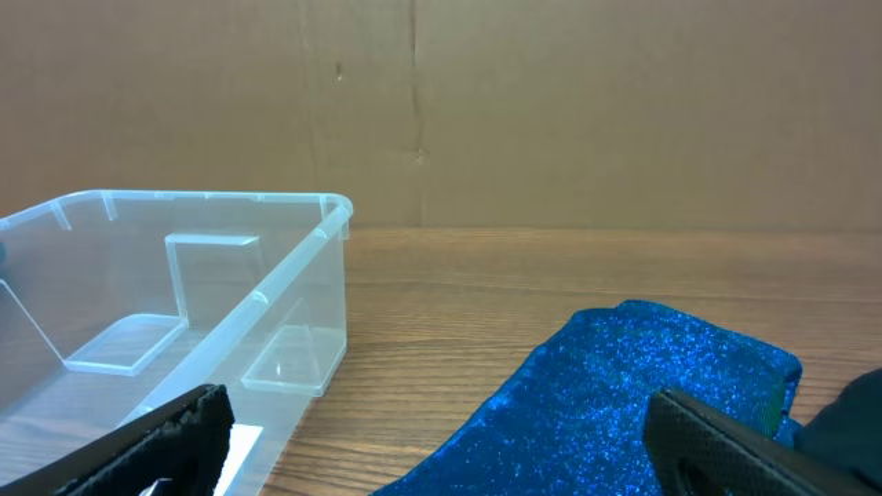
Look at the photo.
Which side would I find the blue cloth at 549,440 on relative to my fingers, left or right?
Right

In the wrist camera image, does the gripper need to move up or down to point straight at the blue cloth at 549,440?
Down

